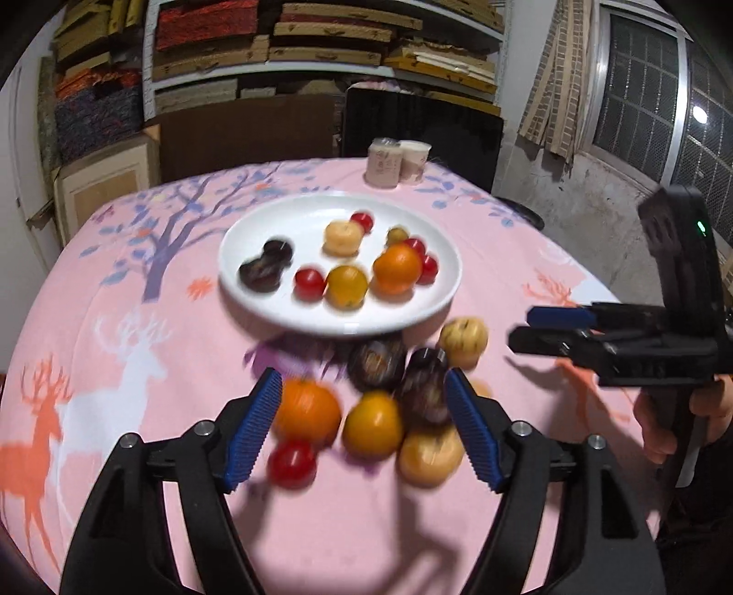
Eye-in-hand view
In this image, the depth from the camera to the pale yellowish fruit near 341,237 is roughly 29.4cm.
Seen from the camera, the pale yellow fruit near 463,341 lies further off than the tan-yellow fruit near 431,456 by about 6.7cm.
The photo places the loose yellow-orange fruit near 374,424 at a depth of 15.3cm.
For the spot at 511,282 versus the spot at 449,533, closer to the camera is the spot at 449,533.
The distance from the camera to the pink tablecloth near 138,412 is 15.3cm.
